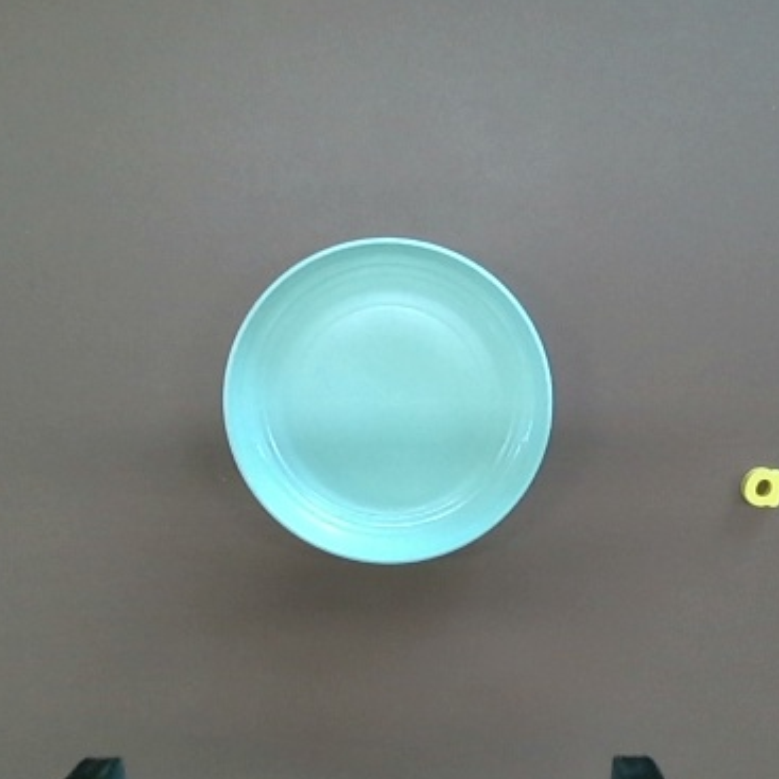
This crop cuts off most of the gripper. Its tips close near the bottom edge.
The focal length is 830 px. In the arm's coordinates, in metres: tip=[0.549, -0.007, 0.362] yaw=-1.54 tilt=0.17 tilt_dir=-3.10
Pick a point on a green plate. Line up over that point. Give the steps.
Green plate: pixel (389, 385)
Spot straight below the gripper: (404, 416)
Gap right in the image ≈ -0.008 m
Gap up in the image ≈ 0.020 m
Image right, in the arm's axes = (cos(yaw), sin(yaw)) = (cos(-1.54), sin(-1.54)) = (0.031, -1.000)
Image up, in the arm's axes = (-sin(yaw), cos(yaw)) = (1.000, 0.031)
Move = gap right × image right + gap up × image up = -0.008 × (0.031, -1.000) + 0.020 × (1.000, 0.031) = (0.020, 0.009) m
Goal = tip + move = (0.549, -0.007) + (0.020, 0.009) = (0.569, 0.002) m
Length of the move = √(0.020² + 0.009²) = 0.022 m
Lined up before moving (within 0.02 m)? 0.022 ≥ 0.02, so no
